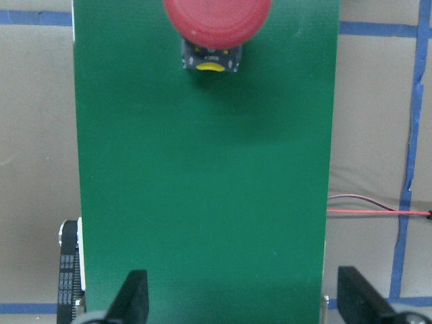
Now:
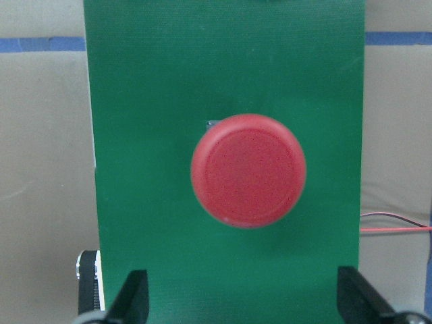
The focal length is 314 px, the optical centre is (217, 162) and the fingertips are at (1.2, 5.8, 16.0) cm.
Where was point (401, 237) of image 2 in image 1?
[371, 220]
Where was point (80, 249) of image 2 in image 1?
[63, 219]
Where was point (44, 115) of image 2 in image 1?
[32, 87]
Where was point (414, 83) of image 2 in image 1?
[390, 72]
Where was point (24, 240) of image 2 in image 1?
[9, 210]
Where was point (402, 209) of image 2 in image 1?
[373, 193]
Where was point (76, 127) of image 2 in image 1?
[62, 100]
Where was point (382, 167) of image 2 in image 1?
[355, 152]
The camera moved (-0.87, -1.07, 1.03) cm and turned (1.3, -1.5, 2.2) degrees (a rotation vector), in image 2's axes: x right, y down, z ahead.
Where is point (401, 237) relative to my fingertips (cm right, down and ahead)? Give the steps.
Same point in image 1: (371, 220)
Lens distortion: small
With the camera's turn undone = (371, 220) rotated by (-1.3, 1.5, -2.2) degrees = (384, 222)
Disparity in x = 384 − 401 = -17 px
Pixels from centre = 384 − 217 = 167 px
Depth = (focal length × move right − pixels from centre × move ahead) / disparity = (314 × (-0.87) − 167 × 1.03) / (-17) = (-273.18 − 172.01) / (-17) = -445.19 / (-17) = 26.2 cm
Right of the camera = (x − centre x) × depth / focal length = (401 − 217) × 26.2 / 314 = 15.4 cm
Down from the camera = (y − centre y) × depth / focal length = (237 − 162) × 26.2 / 314 = 6.3 cm
From the fingertips = (right, down, depth) − fingertips = (15.4, 6.3, 26.2) − (1.2, 5.8, 16.0) = (14.2, 0.5, 10.2) cm
Between the fingers? no
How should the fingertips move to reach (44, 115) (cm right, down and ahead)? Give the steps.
Same point in image 1: (32, 87)
Lens distortion: small, but there's too little parallax to triangulate reliably
Estimated depth ≈ 23.8 cm
Right of the camera = (x − centre x) × depth / focal length = (44 − 217) × 23.8 / 314 = -13.1 cm
Down from the camera = (y − centre y) × depth / focal length = (115 − 162) × 23.8 / 314 = -3.6 cm
From the fingertips = (right, down, depth) − fingertips = (-13.1, -3.6, 23.8) − (1.2, 5.8, 16.0) = (-14.3, -9.4, 7.8) cm
Between the fingers? no
